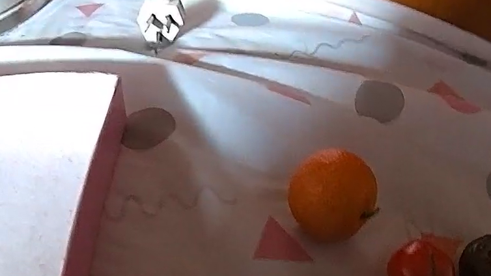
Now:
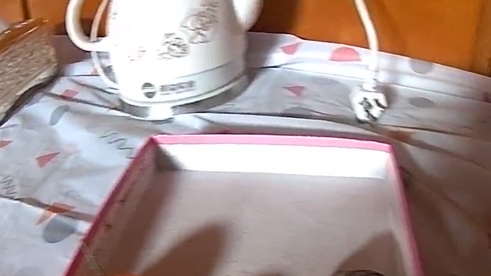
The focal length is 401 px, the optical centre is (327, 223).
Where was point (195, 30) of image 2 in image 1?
out of view
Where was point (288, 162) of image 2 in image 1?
[3, 115]
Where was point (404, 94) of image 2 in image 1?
[229, 8]
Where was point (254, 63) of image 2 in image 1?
out of view
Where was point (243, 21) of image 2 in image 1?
out of view
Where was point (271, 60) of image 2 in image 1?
out of view
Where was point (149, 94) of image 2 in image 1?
out of view
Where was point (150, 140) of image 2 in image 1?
out of view
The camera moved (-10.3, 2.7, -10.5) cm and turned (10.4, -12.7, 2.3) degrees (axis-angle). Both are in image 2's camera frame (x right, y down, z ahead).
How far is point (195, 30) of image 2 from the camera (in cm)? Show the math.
Match in image 1: out of view, so can't triangulate
Depth ≈ 32.7 cm
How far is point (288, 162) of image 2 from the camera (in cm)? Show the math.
Match in image 1: (3, 115)
Lens distortion: too large to triangulate
Depth ≈ 29.8 cm
